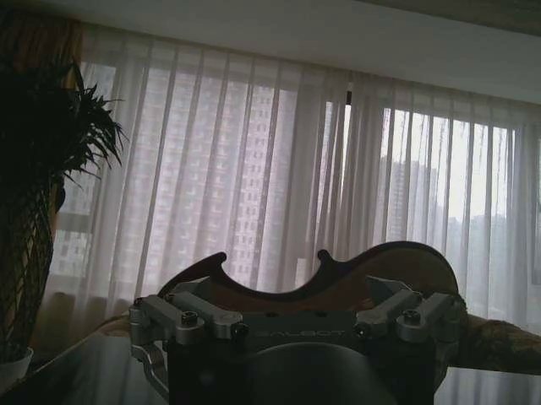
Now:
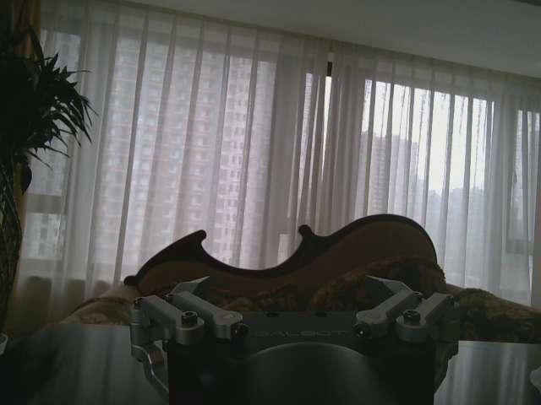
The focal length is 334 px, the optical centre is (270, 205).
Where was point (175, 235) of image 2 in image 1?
[194, 257]
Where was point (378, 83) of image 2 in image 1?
[397, 111]
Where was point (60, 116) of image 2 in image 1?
[94, 140]
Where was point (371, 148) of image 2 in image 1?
[390, 175]
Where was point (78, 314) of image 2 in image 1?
[101, 330]
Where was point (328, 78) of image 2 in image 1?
[347, 107]
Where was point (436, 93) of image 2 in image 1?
[455, 121]
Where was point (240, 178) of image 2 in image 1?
[259, 201]
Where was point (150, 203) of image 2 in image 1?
[170, 224]
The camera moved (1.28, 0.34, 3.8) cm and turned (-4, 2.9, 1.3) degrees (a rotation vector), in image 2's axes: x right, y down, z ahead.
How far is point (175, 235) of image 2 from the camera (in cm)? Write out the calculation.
In image 1: (194, 257)
Lens distortion: small
With the camera's turn undone = (194, 257) rotated by (4, -2.9, -1.3) degrees = (178, 236)
Parallax in x = 178 - 175 = 3 px, too small to triangulate
Depth ≈ 217.8 cm
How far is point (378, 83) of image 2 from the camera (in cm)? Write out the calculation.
In image 1: (397, 111)
Lens distortion: small
With the camera's turn undone = (397, 111) rotated by (4, -2.9, -1.3) degrees = (378, 85)
Parallax in y = 85 - 83 = 2 px, too small to triangulate
Depth ≈ 249.6 cm
